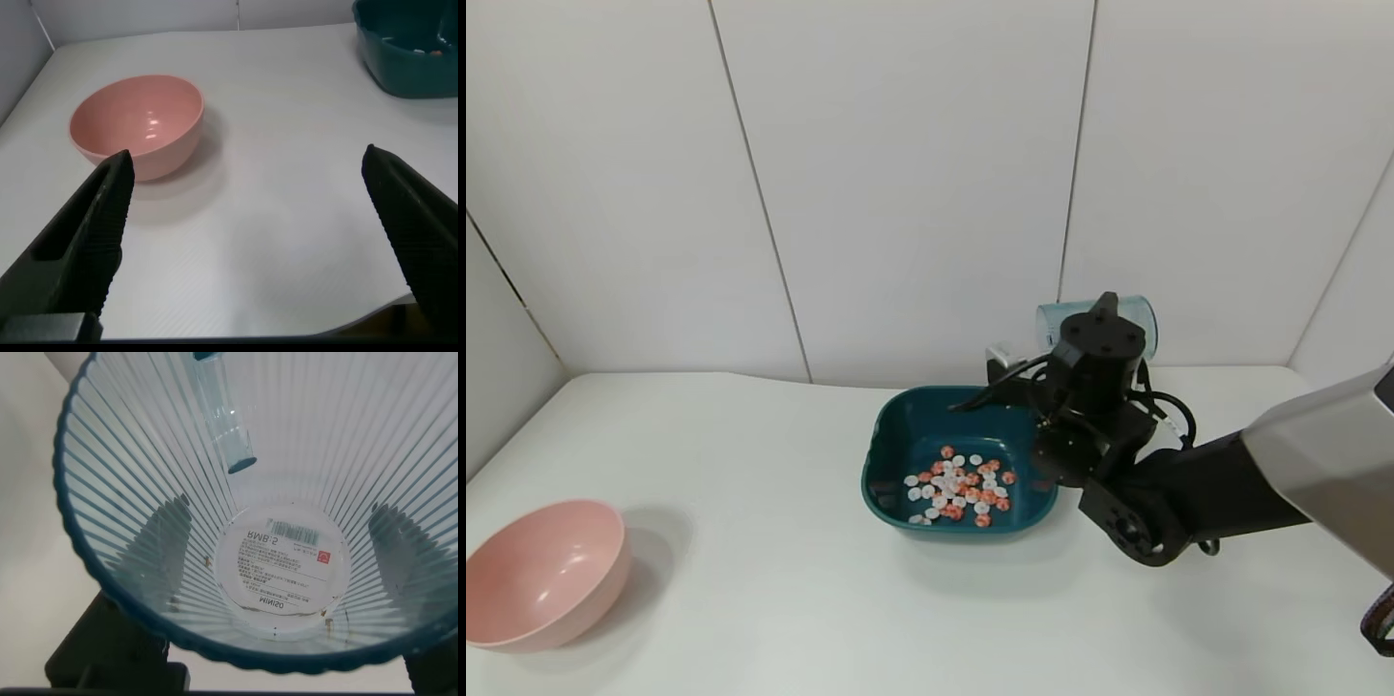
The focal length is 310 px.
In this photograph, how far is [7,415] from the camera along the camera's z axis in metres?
0.242

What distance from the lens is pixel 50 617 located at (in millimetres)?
321

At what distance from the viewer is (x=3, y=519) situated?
9.78 inches

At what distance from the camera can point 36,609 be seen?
0.977ft

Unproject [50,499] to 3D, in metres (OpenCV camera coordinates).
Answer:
(-0.165, -0.023, 0.301)

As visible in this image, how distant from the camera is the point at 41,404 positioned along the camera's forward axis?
0.901 feet

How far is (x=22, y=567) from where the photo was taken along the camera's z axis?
0.897 feet

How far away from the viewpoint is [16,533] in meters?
0.263

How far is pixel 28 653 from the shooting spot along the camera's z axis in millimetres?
292

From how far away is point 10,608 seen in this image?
0.869 feet

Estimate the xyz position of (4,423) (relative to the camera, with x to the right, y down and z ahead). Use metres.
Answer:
(-0.163, -0.073, 0.239)
